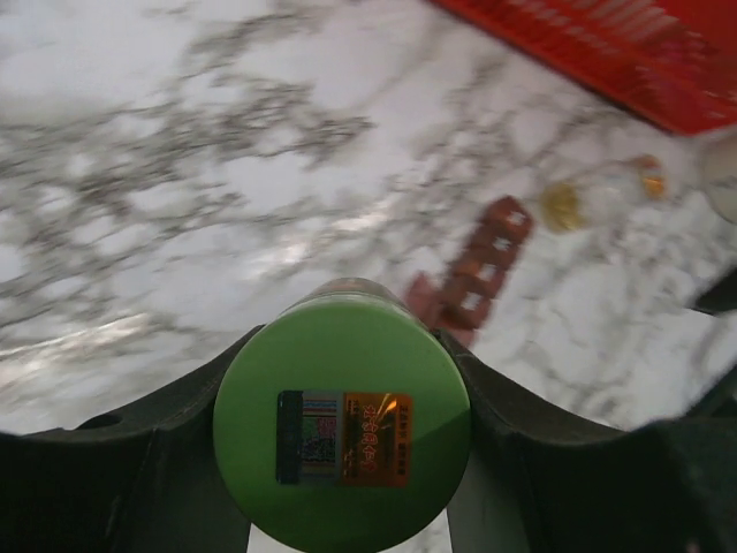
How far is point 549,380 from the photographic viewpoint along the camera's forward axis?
1.306 ft

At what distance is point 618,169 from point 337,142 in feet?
0.722

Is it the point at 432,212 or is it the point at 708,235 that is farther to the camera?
the point at 708,235

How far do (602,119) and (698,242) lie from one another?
195 millimetres

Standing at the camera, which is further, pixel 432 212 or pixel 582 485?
pixel 432 212

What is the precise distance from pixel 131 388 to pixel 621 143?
513mm

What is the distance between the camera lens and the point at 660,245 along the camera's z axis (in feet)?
1.617

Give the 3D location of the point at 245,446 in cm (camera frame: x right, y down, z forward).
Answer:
(-2.4, 3.1, 8.5)

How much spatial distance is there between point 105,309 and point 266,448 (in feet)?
0.714

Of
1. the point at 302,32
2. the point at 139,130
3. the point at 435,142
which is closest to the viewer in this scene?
the point at 139,130

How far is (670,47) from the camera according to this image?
38.9 centimetres

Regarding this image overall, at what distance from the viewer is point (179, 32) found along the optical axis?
29.4cm

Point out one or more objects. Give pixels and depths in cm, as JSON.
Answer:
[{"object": "green bottle", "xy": [342, 438], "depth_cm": 8.6}]

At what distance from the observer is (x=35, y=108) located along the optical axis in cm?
25.4

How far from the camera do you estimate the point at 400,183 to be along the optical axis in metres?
0.355

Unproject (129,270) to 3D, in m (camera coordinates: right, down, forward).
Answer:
(-0.143, -0.007, 0.265)

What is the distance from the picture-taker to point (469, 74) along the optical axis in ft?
1.315

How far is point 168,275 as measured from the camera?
274mm
